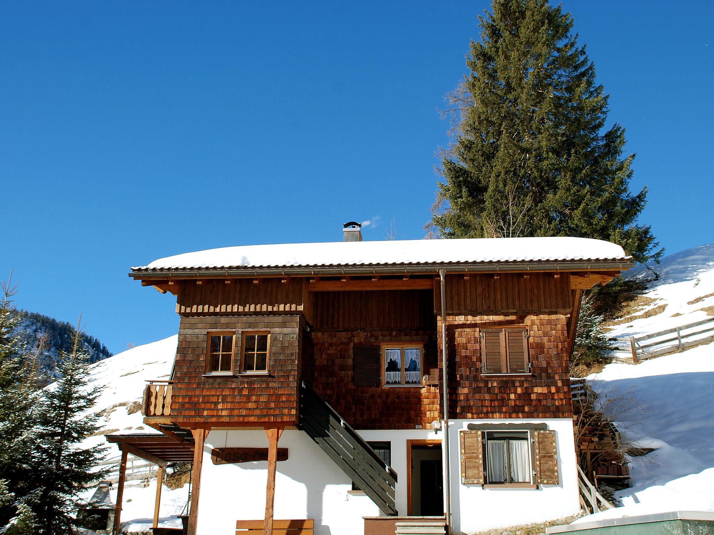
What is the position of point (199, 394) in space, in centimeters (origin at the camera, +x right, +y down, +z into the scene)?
(-372, 300, 1472)

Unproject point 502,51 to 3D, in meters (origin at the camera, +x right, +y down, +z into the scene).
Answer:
(7.94, -11.82, 34.03)

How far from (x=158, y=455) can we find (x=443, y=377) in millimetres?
10049

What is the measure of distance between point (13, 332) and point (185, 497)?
11.2 metres

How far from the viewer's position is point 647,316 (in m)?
32.4

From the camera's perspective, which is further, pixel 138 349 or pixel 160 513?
pixel 138 349

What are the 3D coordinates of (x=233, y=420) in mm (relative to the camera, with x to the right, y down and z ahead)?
(-2862, 3538, 14398)

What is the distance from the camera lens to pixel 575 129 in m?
31.4

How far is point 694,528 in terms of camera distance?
6.17m

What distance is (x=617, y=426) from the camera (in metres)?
17.9

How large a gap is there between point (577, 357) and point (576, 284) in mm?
10369

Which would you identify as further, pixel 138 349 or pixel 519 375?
pixel 138 349

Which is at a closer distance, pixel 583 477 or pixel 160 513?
pixel 583 477

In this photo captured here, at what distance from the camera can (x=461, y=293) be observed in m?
15.4

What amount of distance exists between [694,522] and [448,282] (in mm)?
9594

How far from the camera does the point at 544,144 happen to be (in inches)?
1220

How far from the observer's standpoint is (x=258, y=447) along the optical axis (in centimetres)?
1538

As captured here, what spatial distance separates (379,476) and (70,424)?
9.23m

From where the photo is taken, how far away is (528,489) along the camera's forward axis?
13945 millimetres

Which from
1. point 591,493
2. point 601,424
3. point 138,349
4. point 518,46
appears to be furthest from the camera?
point 138,349

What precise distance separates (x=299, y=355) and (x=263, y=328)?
108cm

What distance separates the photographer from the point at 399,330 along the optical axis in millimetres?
16484

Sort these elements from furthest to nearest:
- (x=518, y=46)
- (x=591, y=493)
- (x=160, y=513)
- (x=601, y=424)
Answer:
(x=518, y=46)
(x=160, y=513)
(x=601, y=424)
(x=591, y=493)
